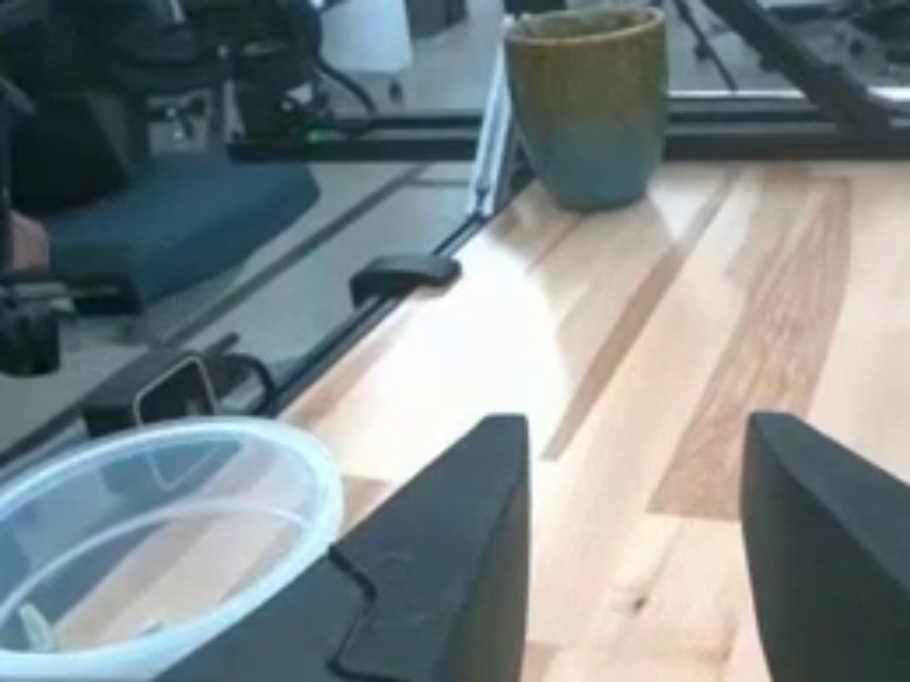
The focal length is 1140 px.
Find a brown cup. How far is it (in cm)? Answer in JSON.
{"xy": [589, 78], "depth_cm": 67.4}
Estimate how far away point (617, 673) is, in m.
0.342
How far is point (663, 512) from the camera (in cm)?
41.4
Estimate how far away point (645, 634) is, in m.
0.356
